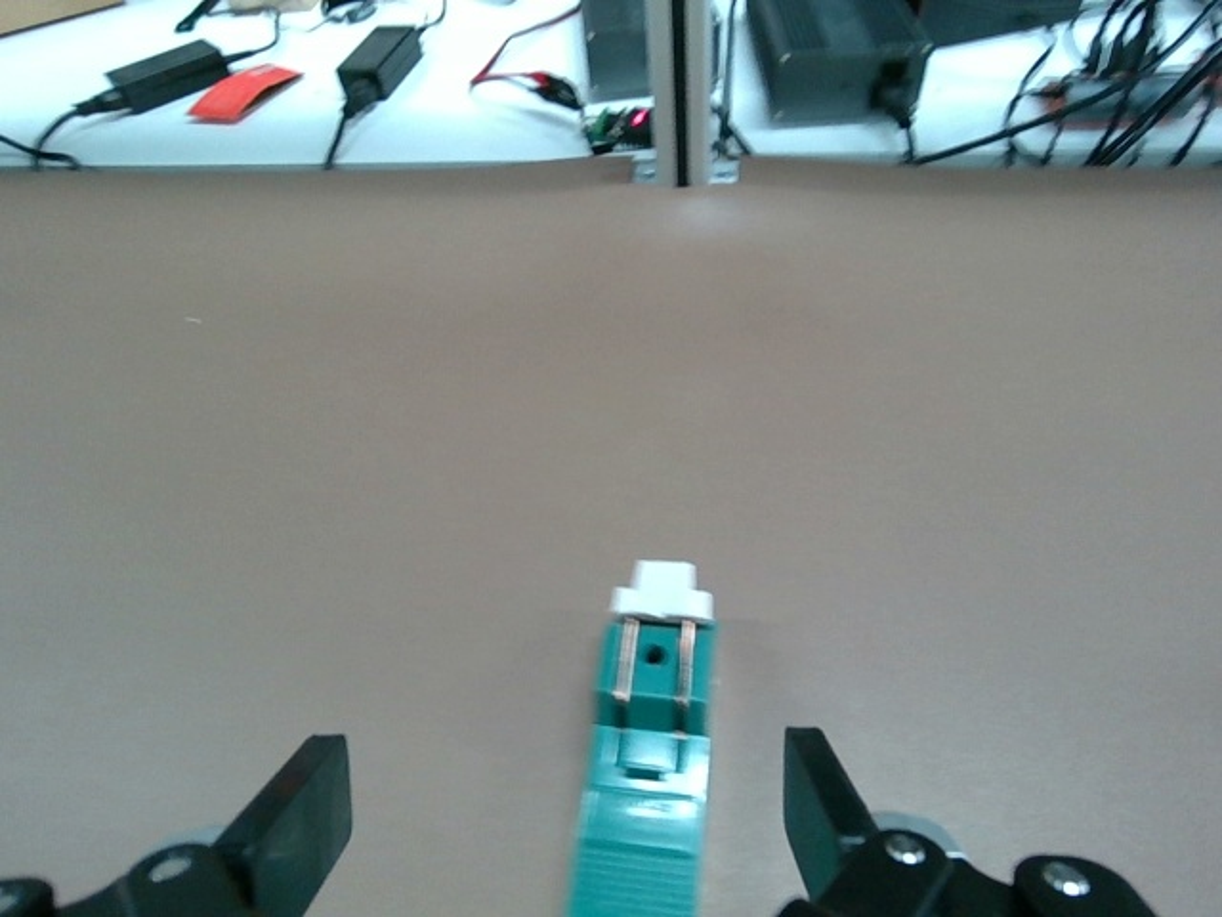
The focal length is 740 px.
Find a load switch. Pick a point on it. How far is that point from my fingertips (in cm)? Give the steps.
Where the fingertips would meet: pixel (570, 746), depth ~ 16.4 cm
Load switch: pixel (650, 763), depth ~ 26.0 cm
Ahead = object depth - fingertip depth = 26.0 - 16.4 = 9.6 cm
Right of the fingertips ~ 2.2 cm
Down from the fingertips ~ 4.2 cm
Straight-line distance = sqrt(ahead**2 + right**2 + down**2) = sqrt(9.6**2 + 2.2**2 + 4.2**2) = 10.7 cm
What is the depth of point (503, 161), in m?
0.60
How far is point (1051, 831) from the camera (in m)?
0.27
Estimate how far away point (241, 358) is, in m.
0.47
